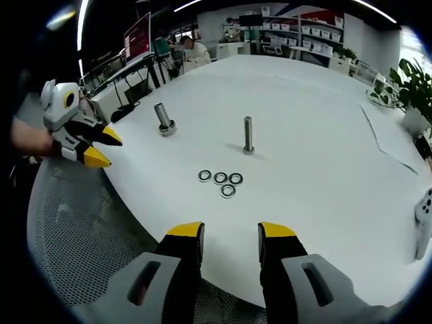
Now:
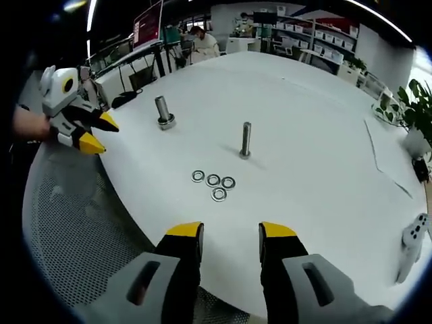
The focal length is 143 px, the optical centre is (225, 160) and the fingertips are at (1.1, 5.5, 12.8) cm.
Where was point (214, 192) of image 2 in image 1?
[222, 189]
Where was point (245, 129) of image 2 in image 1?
[246, 124]
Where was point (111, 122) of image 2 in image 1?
[113, 136]
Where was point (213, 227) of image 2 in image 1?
[217, 226]
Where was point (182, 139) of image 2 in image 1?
[184, 143]
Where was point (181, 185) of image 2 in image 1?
[186, 188]
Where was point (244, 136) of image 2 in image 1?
[246, 131]
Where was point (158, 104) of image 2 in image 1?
[158, 112]
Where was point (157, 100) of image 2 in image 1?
[156, 107]
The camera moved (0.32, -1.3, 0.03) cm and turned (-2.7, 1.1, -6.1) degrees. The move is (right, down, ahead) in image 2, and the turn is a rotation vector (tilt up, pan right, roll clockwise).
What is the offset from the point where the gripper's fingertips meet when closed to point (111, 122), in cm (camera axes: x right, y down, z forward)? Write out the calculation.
In image 1: (113, 136)
Lens distortion: too large to triangulate
Depth by eye ≈ 18.9 cm
Right of the camera ≈ -20.7 cm
Down from the camera ≈ -6.9 cm
From the fingertips = (right, down, depth) - fingertips = (-20.7, -6.9, 18.9) - (1.1, 5.5, 12.8) = (-21.8, -12.4, 6.1) cm
If I closed now, would that point be between the fingertips? no
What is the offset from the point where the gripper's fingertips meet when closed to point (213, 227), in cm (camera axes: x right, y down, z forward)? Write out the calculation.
In image 1: (217, 226)
Lens distortion: too large to triangulate
Depth by eye ≈ 15.4 cm
Right of the camera ≈ -1.4 cm
Down from the camera ≈ 7.7 cm
From the fingertips = (right, down, depth) - fingertips = (-1.4, 7.7, 15.4) - (1.1, 5.5, 12.8) = (-2.5, 2.2, 2.6) cm
If I closed now, would that point be between the fingertips? no
